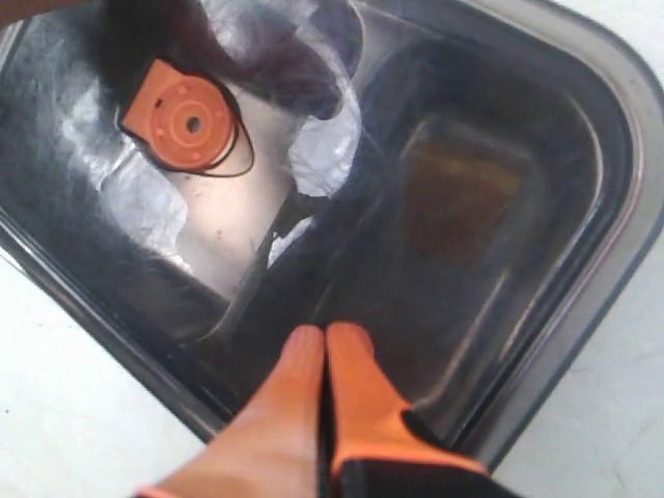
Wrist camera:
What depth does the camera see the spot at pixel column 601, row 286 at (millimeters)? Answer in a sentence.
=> The distance from the camera to the spot at pixel column 601, row 286 is 134 millimetres.
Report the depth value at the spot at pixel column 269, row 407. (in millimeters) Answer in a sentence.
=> From where the picture was taken, the spot at pixel column 269, row 407 is about 81 millimetres away.
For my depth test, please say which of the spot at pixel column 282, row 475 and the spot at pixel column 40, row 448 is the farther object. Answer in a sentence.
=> Looking at the spot at pixel column 282, row 475 and the spot at pixel column 40, row 448, the one further back is the spot at pixel column 40, row 448.
